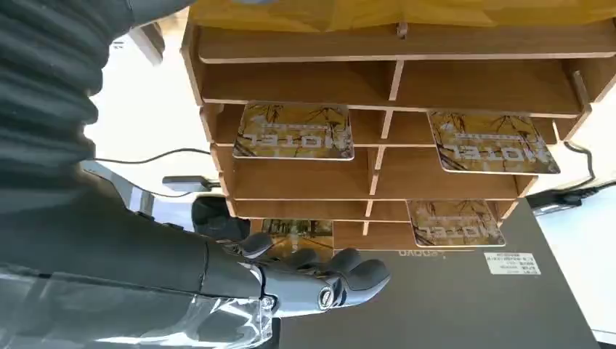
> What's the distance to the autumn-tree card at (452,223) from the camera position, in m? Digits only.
0.204
